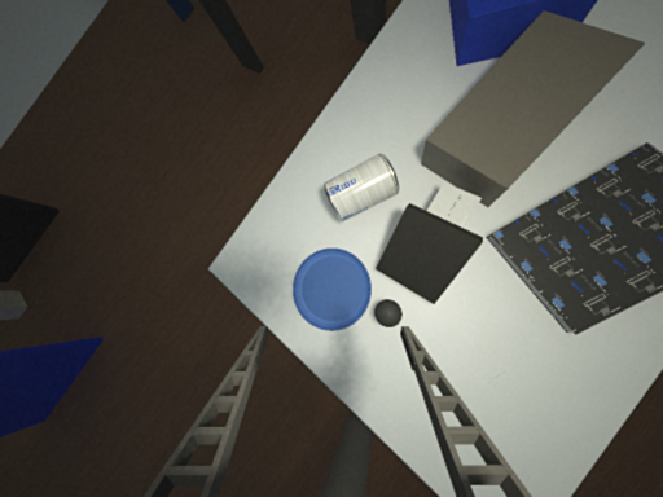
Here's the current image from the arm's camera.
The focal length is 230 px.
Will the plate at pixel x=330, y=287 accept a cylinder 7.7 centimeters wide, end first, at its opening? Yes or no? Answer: yes
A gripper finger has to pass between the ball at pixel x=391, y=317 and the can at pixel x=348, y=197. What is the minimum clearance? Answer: 14.5 centimeters
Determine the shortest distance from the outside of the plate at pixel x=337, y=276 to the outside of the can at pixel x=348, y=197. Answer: 4.8 centimeters
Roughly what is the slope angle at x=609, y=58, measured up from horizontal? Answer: 0°
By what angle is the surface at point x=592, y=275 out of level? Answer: 0°
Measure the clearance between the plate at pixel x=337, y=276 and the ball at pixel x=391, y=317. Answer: 1.3 centimeters
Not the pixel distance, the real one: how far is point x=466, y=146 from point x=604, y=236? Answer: 21.6 centimeters
